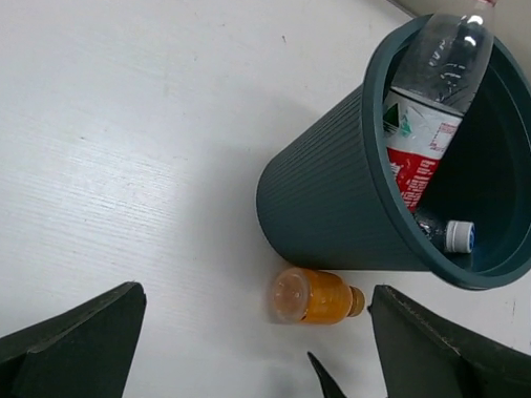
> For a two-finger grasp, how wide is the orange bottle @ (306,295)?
5.8 cm
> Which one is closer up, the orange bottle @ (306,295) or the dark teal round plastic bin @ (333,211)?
the dark teal round plastic bin
